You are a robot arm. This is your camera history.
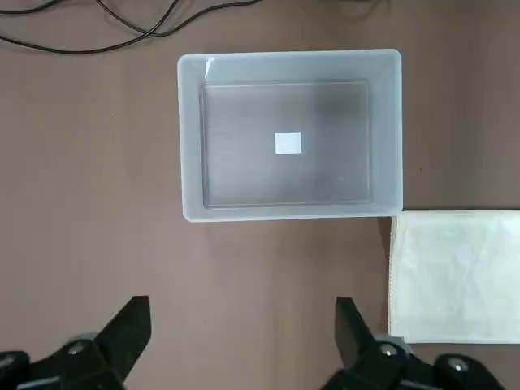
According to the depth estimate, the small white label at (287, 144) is 55.9 centimetres from the camera.
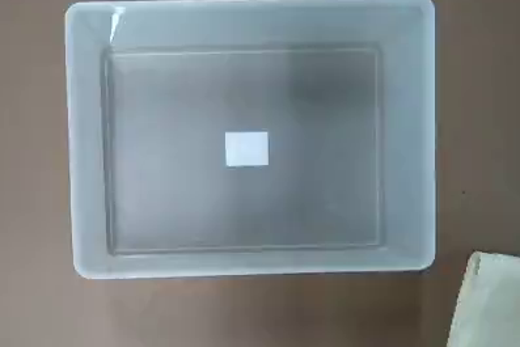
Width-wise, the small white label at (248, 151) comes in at 4.7 centimetres.
